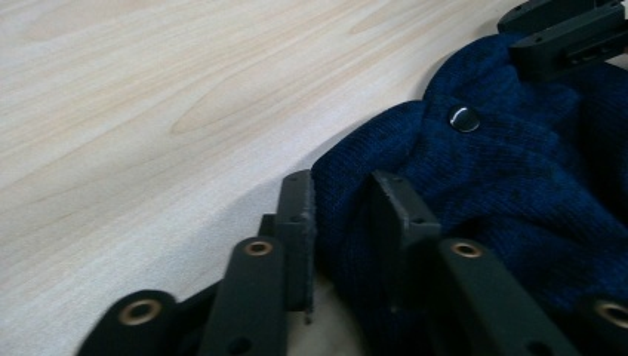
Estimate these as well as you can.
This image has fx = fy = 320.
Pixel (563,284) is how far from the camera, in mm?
Approx. 75mm
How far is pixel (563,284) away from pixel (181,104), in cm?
Approx. 13.2cm
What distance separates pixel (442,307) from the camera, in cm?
Approx. 6.6cm
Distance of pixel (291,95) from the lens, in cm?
Approx. 13.7cm
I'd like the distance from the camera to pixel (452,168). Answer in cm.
Approx. 10.1cm
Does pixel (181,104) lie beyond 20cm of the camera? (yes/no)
No
